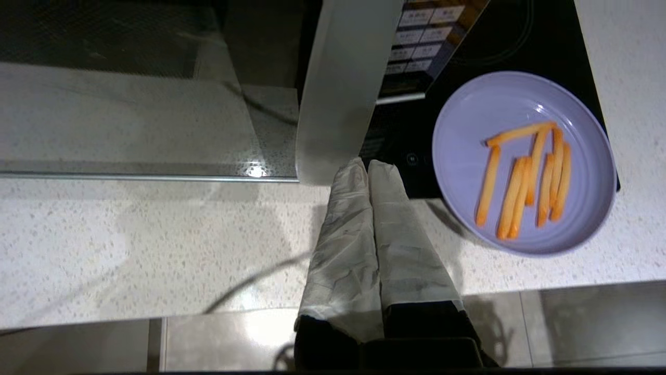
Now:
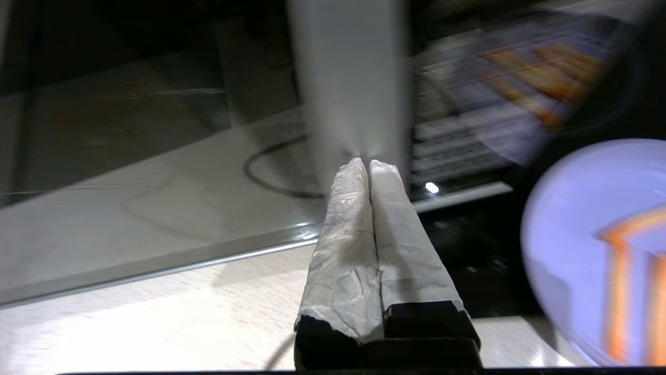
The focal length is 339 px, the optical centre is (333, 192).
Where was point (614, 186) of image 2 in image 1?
[499, 107]
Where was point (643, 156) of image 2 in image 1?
[521, 86]
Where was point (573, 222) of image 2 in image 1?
[468, 131]
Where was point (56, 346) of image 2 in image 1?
out of view
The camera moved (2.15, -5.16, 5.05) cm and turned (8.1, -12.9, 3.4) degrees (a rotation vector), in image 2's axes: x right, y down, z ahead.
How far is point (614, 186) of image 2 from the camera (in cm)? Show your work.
In image 1: (499, 107)
Lens distortion: small
With the camera's turn undone = (499, 107) rotated by (-8.1, 12.9, -3.4) degrees = (595, 135)
Shift in y = 135 - 186 = -51 px
Pixels from centre = 135 - 192 = -57 px
Depth = (focal length * move down - pixels from centre * move ahead) / shift = (339 * (-5.16) - (-57) * 5.05) / (-51) = (-1749.24 - (-287.85)) / (-51) = -1461.39 / (-51) = 28.7 cm
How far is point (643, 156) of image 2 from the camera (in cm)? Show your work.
In image 1: (521, 86)
Lens distortion: small
With the camera's turn undone = (521, 86) rotated by (-8.1, 12.9, -3.4) degrees = (620, 109)
Shift in y = 109 - 156 = -47 px
Pixels from centre = 109 - 192 = -83 px
Depth = (focal length * move down - pixels from centre * move ahead) / shift = (339 * (-5.16) - (-83) * 5.05) / (-47) = (-1749.24 - (-419.15)) / (-47) = -1330.09 / (-47) = 28.3 cm
